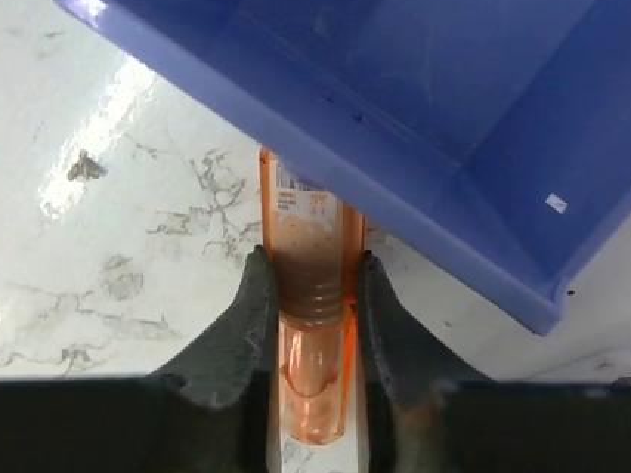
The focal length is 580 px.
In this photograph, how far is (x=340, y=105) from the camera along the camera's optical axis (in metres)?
0.114

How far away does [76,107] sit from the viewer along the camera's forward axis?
0.498 feet

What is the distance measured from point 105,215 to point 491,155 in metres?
0.103

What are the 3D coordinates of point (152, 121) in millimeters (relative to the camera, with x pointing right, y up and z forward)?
(-42, 30, 150)

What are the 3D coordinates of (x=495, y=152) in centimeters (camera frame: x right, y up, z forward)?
(4.0, 1.9, 12.6)

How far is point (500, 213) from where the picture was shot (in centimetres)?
10.5

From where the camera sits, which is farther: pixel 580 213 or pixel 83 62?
pixel 83 62

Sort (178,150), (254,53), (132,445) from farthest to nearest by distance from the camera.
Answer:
(178,150), (254,53), (132,445)

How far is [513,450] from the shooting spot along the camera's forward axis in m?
0.032

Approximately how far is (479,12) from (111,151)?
0.100 metres

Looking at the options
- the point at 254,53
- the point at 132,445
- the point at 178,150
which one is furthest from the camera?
the point at 178,150

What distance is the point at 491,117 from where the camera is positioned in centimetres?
13.4

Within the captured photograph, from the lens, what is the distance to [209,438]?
0.047m

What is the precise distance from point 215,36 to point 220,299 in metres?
0.089

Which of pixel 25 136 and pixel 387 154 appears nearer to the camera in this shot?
pixel 387 154

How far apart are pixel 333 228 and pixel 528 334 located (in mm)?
65

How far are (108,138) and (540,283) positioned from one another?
4.69 inches

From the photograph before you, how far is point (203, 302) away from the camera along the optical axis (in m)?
0.164

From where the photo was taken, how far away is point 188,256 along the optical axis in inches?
6.31

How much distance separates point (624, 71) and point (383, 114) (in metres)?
0.057

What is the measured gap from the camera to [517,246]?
88mm

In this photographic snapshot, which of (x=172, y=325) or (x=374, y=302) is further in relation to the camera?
(x=172, y=325)

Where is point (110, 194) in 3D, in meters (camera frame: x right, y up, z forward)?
(-0.056, 0.012, 0.158)
